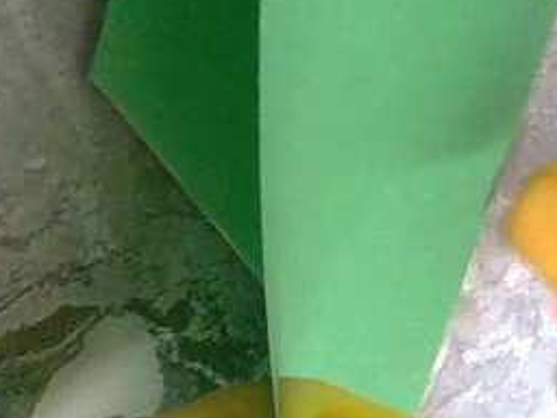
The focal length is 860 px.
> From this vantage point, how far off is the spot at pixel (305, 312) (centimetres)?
It's roughly 12.5 centimetres from the lens.
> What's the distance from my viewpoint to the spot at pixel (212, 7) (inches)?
Roughly 3.0 inches.
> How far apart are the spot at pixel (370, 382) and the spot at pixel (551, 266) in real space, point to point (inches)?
It's about 1.5 inches.
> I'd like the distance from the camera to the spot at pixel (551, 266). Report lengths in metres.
Its depth is about 0.159 metres.
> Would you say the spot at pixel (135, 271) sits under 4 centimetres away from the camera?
No
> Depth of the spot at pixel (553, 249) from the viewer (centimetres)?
Somewhere near 15.7 centimetres.
